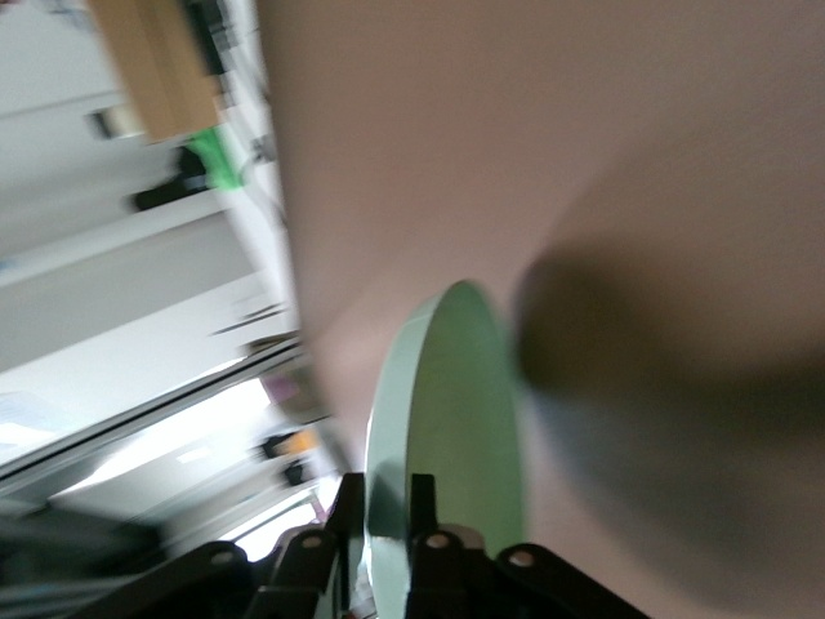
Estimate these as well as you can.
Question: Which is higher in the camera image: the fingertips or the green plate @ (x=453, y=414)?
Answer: the green plate @ (x=453, y=414)

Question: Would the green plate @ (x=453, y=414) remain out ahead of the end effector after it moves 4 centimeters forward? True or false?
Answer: true

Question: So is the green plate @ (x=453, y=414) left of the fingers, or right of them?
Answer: right

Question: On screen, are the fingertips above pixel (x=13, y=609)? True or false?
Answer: true

